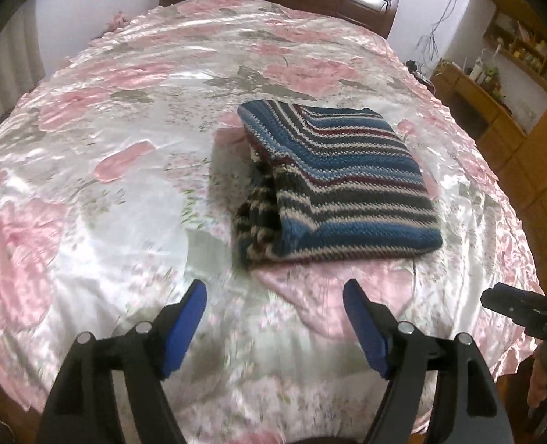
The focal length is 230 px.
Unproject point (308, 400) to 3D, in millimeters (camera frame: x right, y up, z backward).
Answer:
(35, -181, -174)

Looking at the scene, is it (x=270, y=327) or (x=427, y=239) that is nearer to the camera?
(x=270, y=327)

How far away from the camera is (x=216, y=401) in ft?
0.503

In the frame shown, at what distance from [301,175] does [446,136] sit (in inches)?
24.46

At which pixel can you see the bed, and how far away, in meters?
(126,213), 0.218 meters

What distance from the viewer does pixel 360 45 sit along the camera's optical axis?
0.945m

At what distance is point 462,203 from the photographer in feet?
1.135

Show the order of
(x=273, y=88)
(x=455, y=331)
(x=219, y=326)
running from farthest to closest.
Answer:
(x=273, y=88), (x=455, y=331), (x=219, y=326)

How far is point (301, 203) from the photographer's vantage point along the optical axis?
20.0 cm

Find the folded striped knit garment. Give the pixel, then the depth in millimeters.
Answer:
(347,190), 239 millimeters

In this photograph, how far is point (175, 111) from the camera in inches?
13.92

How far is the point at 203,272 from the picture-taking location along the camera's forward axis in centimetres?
21.1

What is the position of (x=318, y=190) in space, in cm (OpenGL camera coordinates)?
(4.7, 3.4, -23.6)

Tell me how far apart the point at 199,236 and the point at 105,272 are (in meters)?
0.110

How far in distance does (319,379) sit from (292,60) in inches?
31.83

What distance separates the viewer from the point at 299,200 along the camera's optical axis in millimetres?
200

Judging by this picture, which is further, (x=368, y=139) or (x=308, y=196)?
(x=368, y=139)

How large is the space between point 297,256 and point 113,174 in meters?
0.261

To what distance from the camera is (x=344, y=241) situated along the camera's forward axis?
0.225 meters
